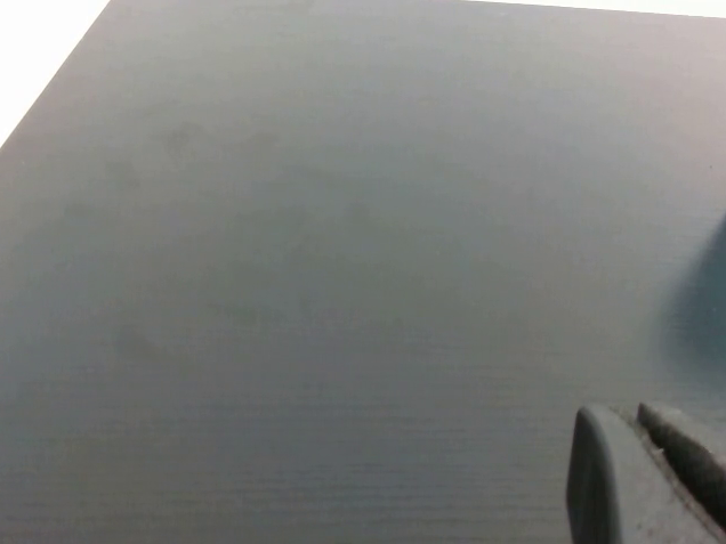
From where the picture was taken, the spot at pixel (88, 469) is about 19.9 centimetres away.
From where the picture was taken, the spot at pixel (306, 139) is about 35.9 centimetres away.
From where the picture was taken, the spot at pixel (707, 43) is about 51.4 centimetres away.
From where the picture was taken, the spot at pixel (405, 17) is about 51.5 centimetres away.
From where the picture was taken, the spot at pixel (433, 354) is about 24.3 centimetres away.
